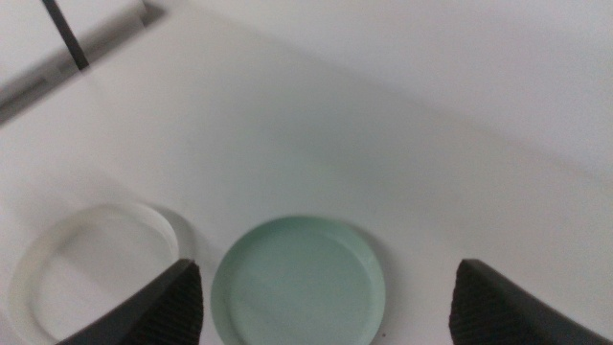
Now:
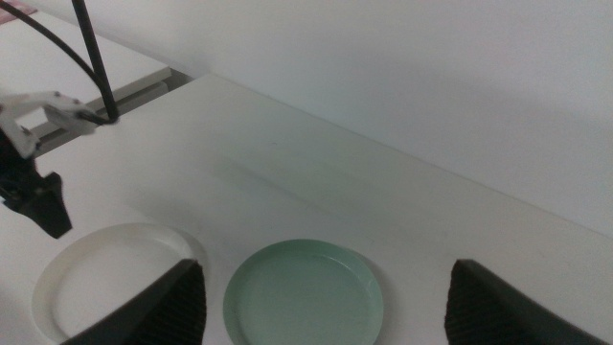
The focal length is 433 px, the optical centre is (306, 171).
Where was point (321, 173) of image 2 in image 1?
[317, 132]
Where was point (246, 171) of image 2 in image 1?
[234, 132]
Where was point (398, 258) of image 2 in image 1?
[403, 230]
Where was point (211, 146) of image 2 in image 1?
[194, 103]
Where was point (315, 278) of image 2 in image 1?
[311, 259]
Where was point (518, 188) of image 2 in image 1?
[538, 142]
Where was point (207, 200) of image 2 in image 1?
[191, 170]
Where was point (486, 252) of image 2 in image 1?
[499, 220]
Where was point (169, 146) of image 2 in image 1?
[147, 105]
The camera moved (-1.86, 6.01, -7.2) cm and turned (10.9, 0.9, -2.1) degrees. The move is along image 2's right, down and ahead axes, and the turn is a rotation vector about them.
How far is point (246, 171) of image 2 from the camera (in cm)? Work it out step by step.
Match in image 1: (234, 132)
Lens distortion: small
Corrected for the turn = (234, 132) rotated by (-10.9, -0.9, 2.1) degrees = (227, 212)
Parallax in y = 212 - 171 = 41 px
Pixels from centre = 212 - 171 = 41 px
Depth = (focal length * move down - pixels from centre * move ahead) / parallax = (433 * 6.01 - 41 * (-7.2)) / 41 = (2602.33 - (-295.2)) / 41 = 2897.53 / 41 = 70.7 cm
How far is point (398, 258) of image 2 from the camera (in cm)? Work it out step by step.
Match in image 1: (403, 230)
Lens distortion: small
Corrected for the turn = (403, 230) rotated by (-10.9, -0.9, 2.1) degrees = (396, 320)
Parallax in y = 320 - 258 = 62 px
Pixels from centre = 320 - 171 = 149 px
Depth = (focal length * move down - pixels from centre * move ahead) / parallax = (433 * 6.01 - 149 * (-7.2)) / 62 = (2602.33 - (-1072.8)) / 62 = 3675.13 / 62 = 59.3 cm
